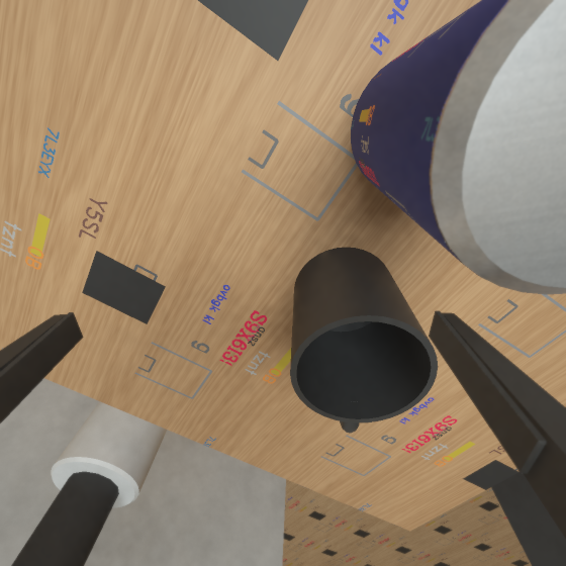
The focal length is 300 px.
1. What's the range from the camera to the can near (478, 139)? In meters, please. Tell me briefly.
0.053 m from the camera.
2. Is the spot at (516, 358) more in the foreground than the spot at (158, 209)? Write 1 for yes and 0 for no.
0
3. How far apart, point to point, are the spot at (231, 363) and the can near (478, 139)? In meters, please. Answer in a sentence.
They're about 0.226 m apart.
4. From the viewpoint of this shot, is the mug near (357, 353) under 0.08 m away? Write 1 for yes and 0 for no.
0
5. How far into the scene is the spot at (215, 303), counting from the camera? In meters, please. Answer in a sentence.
Its depth is about 0.219 m.
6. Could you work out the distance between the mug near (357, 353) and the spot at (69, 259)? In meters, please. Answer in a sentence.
It comes to 0.206 m.
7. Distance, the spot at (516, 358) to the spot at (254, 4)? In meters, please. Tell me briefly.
Best guess: 0.280 m.
